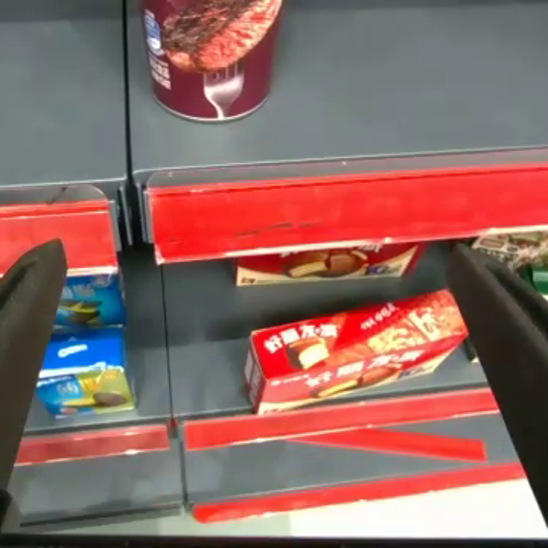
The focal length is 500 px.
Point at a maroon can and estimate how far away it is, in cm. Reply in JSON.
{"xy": [212, 37], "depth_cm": 21.5}
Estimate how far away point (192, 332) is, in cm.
57.8
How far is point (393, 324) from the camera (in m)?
0.493
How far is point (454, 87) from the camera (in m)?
0.270
